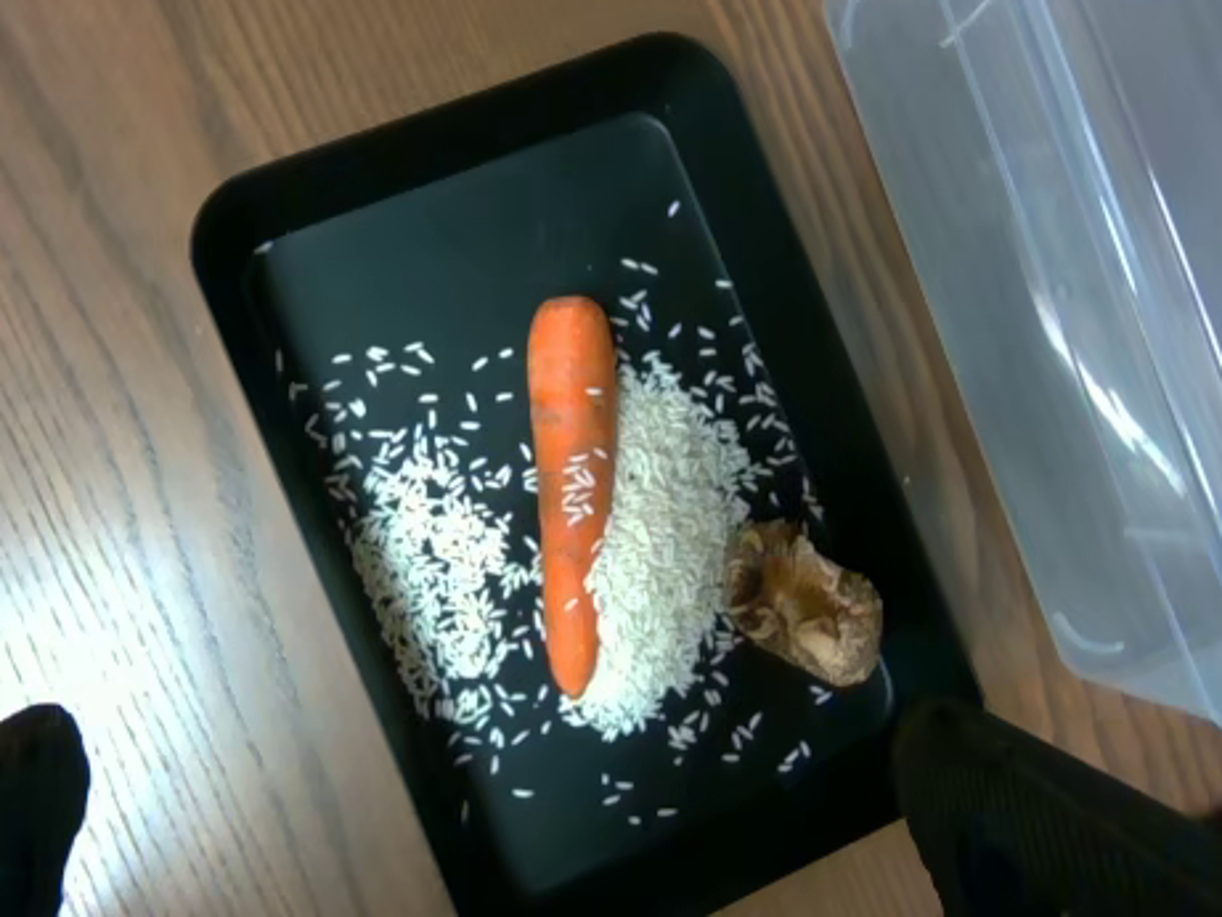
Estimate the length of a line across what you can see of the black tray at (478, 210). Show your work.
Actual size: about 19.6 cm
Edges: (333, 599), (857, 389)
Size in the image = sqrt((857 - 333)^2 + (599 - 389)^2) = 565 px
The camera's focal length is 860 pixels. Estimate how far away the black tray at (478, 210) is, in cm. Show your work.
Depth = focal length * actual size / size in the image = 860 * 19.6 / 565 = 29.8 cm
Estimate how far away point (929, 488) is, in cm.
33.2
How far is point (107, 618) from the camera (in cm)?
29.2
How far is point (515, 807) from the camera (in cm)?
30.4
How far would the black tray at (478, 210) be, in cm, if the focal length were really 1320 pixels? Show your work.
Depth = focal length * actual size / size in the image = 1320 * 19.6 / 565 = 45.8 cm
